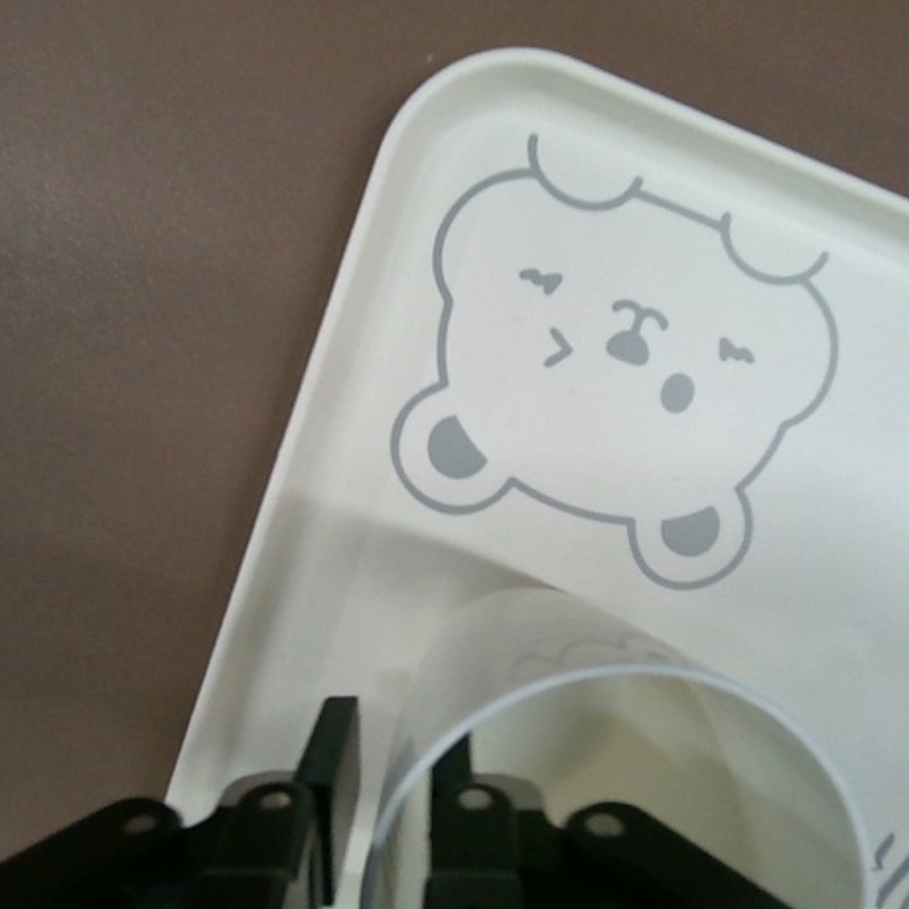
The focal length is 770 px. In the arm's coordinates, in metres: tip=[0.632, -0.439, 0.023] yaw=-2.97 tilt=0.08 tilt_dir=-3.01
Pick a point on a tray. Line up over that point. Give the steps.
Tray: at (643, 363)
Where the gripper would land: (394, 770)
Gap right in the image ≈ 0.063 m
Gap up in the image ≈ 0.088 m
Image right, in the arm's axes = (cos(yaw), sin(yaw)) = (cos(-2.97), sin(-2.97)) = (-0.985, -0.171)
Image up, in the arm's axes = (-sin(yaw), cos(yaw)) = (0.171, -0.985)
Move = gap right · image right + gap up · image up = 0.063 · (-0.985, -0.171) + 0.088 · (0.171, -0.985) = (-0.047, -0.097) m
New position = tip + move = (0.632, -0.439) + (-0.047, -0.097) = (0.585, -0.536) m
Length of the move = √((-0.047)² + (-0.097)²) = 0.108 m
Lined up to begin with (within 0.02 m)? 0.108 ≥ 0.02, so no
